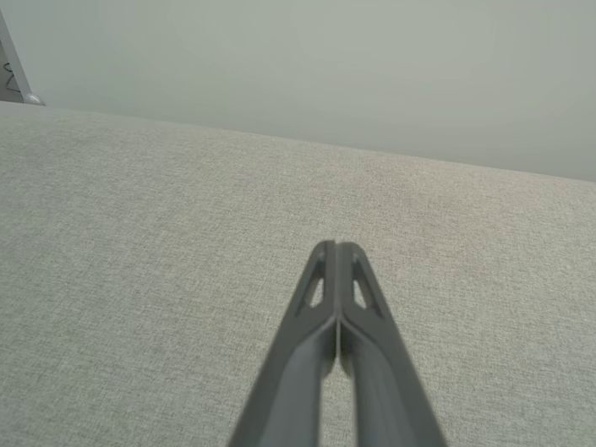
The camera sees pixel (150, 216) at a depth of 32.9 centimeters.
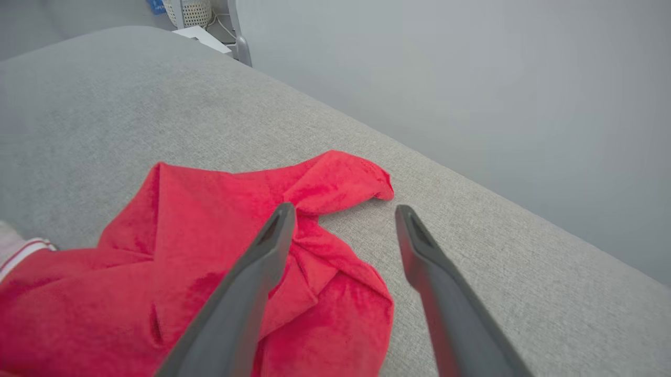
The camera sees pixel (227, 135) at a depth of 25.6 centimeters.
